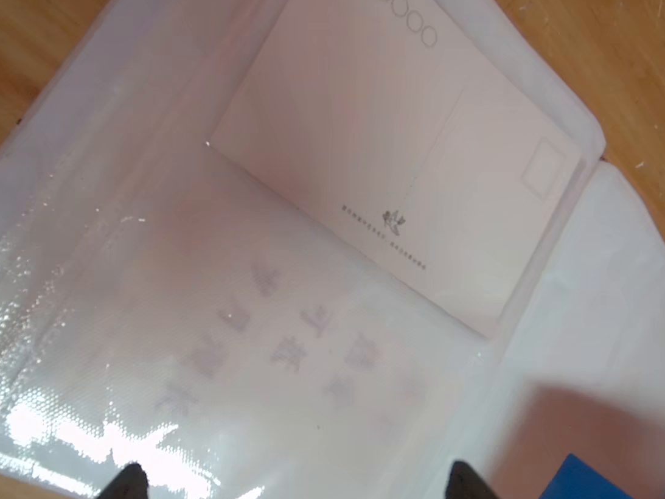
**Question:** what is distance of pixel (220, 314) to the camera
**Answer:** approx. 155 mm

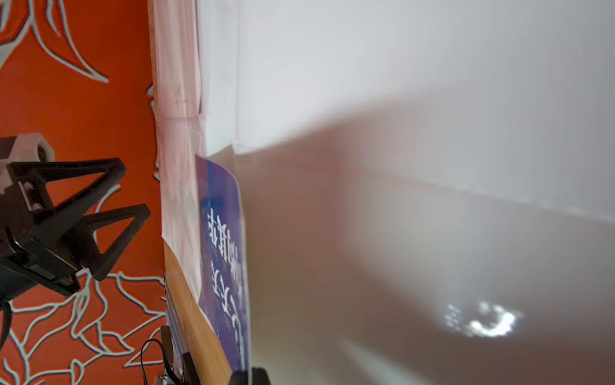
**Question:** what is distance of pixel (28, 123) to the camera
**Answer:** approx. 397 mm

